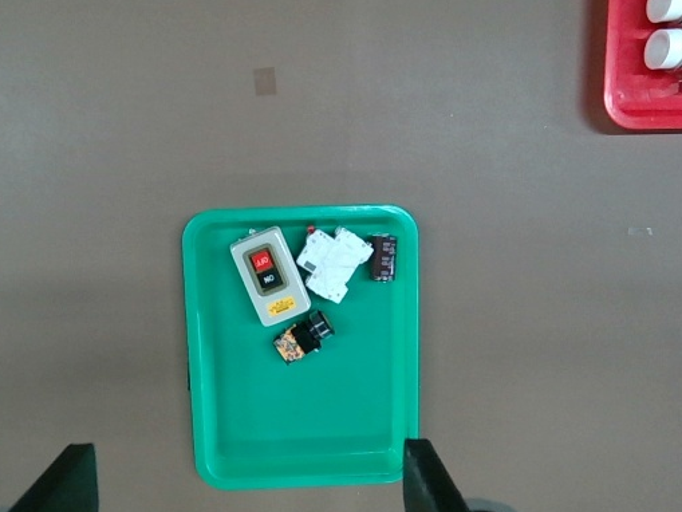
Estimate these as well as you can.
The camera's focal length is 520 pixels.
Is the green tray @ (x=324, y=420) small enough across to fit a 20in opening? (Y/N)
Y
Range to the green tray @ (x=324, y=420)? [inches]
Approximately 24.9in
